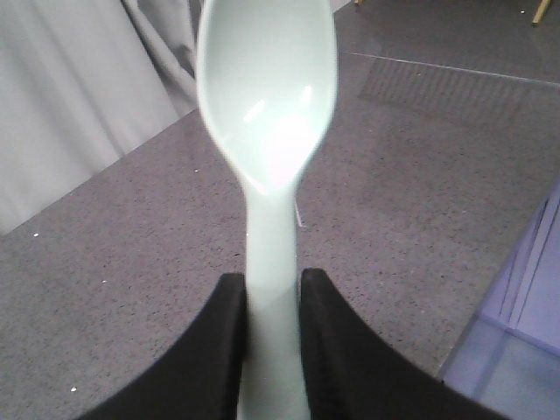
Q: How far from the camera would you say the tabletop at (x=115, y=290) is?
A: 56.3 cm, roughly.
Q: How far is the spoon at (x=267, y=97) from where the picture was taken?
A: The spoon at (x=267, y=97) sits about 13.4 cm away.
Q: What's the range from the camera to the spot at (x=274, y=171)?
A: Close to 12.6 cm.
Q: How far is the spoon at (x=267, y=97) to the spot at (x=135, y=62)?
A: roughly 71.5 cm
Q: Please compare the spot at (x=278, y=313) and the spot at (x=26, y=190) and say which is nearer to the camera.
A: The spot at (x=278, y=313) is nearer the lens.
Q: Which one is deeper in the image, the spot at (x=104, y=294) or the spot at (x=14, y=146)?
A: The more distant is the spot at (x=14, y=146).
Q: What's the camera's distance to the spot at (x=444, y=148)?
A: Its depth is about 65.3 cm.
